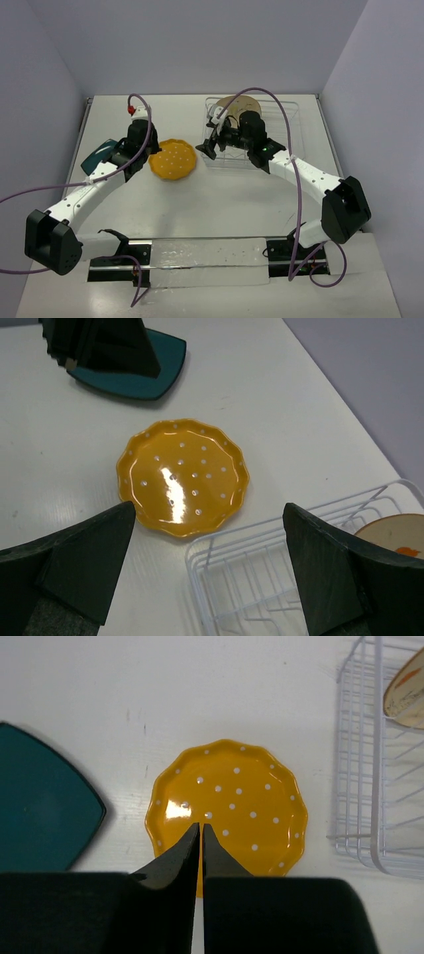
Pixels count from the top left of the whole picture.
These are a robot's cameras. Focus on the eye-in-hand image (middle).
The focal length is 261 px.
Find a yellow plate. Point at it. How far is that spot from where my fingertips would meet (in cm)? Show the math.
Where the fingertips would meet: pixel (208, 507), depth ~ 14.9 cm
Yellow plate: pixel (182, 477), depth ~ 39.8 cm
Ahead = object depth - fingertip depth = 39.8 - 14.9 = 24.9 cm
Right of the fingertips ~ -4.8 cm
Down from the fingertips ~ -1.6 cm
Straight-line distance = sqrt(ahead**2 + right**2 + down**2) = sqrt(24.9**2 + (-4.8)**2 + (-1.6)**2) = 25.4 cm
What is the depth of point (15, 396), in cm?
42.9
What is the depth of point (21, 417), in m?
0.413
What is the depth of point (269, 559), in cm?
37.0
